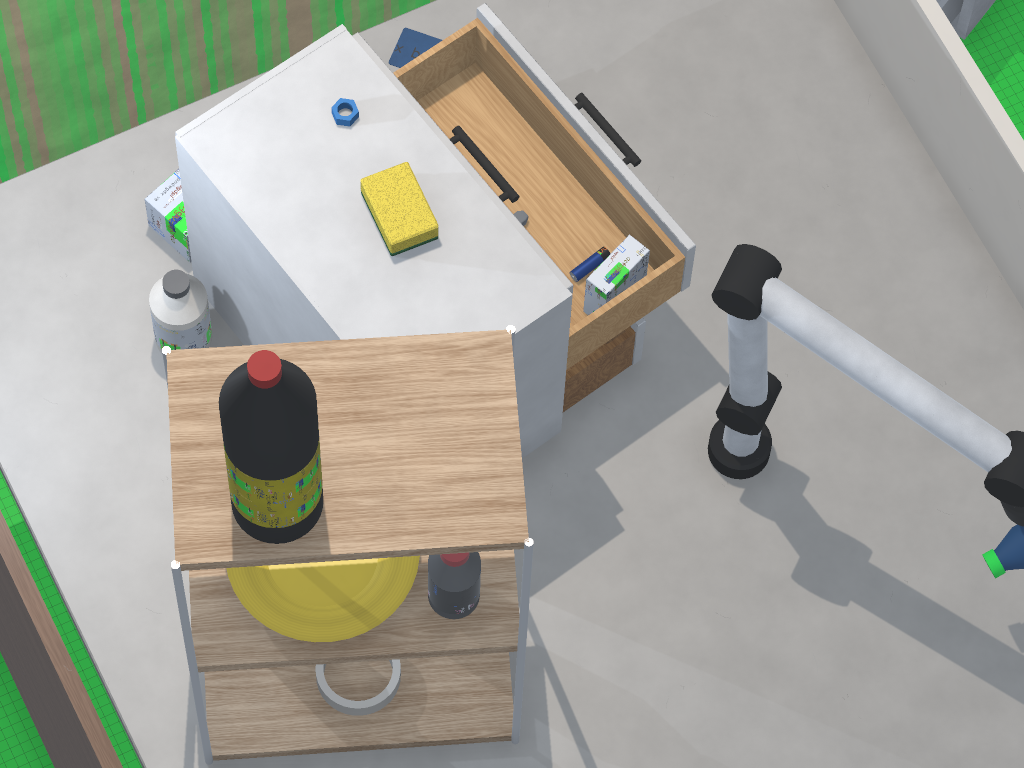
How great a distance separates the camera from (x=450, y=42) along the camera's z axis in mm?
4113

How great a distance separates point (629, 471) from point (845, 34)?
0.632m

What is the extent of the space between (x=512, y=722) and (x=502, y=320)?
47.2 centimetres

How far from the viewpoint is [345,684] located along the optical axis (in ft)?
13.126

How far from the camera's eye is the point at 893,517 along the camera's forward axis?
4.115 meters

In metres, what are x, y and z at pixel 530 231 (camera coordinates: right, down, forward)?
(0.021, -0.172, 4.110)

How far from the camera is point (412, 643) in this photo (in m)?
3.720

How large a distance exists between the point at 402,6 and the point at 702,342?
95.0 centimetres

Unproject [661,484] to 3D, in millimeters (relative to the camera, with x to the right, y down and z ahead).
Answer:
(169, 114, 4125)

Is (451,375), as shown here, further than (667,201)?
No

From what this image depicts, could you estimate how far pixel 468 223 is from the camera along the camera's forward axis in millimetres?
3854

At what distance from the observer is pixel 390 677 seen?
13.140ft

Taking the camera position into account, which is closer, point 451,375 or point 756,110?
point 451,375

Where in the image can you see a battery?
(589, 264)

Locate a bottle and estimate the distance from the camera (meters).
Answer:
[454,583], 3.646 meters

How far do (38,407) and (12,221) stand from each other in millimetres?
241

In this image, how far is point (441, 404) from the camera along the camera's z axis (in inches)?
138.57

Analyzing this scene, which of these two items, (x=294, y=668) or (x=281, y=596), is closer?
(x=281, y=596)

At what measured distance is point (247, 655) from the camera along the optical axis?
146.09 inches
